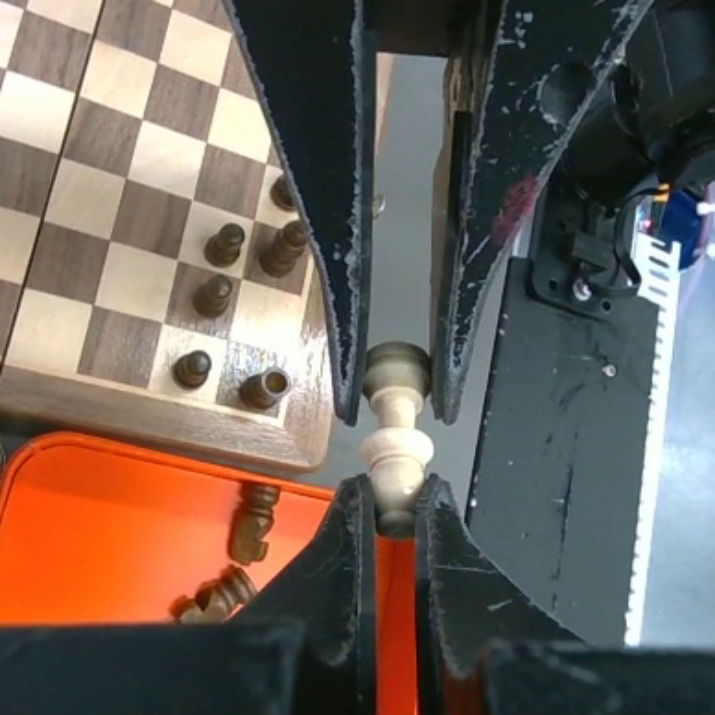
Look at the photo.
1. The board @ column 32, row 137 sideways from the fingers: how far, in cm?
16.1 centimeters to the left.
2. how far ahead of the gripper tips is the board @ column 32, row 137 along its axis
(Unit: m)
0.205 meters.
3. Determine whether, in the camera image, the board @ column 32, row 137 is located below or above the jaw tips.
Above.
